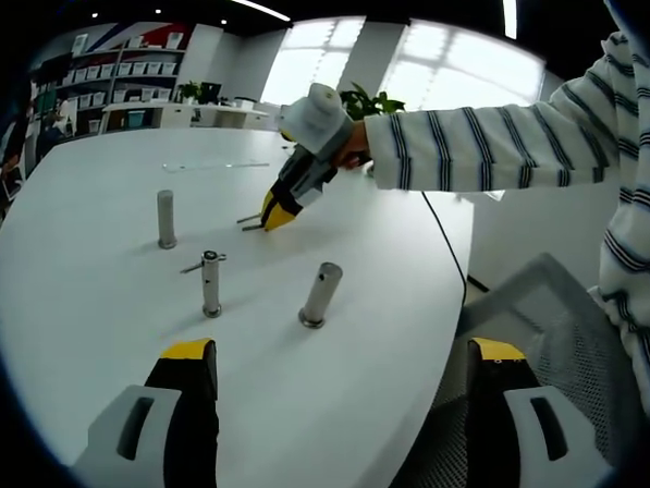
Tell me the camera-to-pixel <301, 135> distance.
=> Approximately 23.0 cm.
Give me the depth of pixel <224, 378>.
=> I'd estimate 13.9 cm.
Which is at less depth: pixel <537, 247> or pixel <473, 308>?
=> Pixel <473, 308> is the nearer one.
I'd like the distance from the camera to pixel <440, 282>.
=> 35.6 cm.
